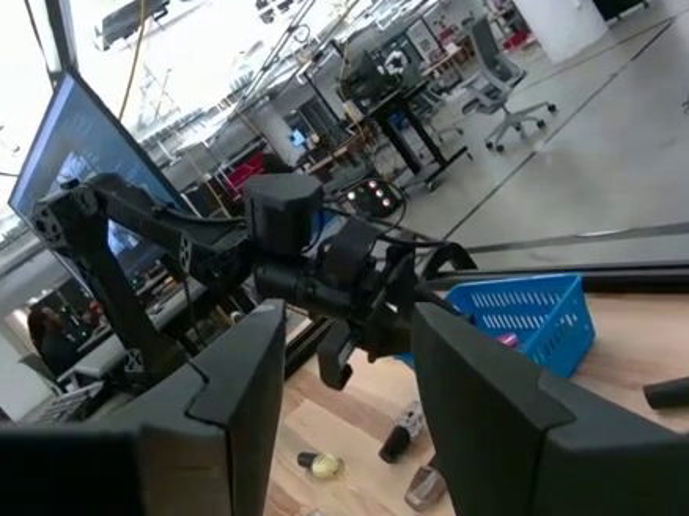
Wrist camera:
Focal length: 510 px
Which side should I shove the blue basket near (532, 309) from, left or right, so it slides out of the frame across the more distant side edge?
right
Would the blue basket near (532, 309) have to move leftward in the picture to reach its centre?
yes
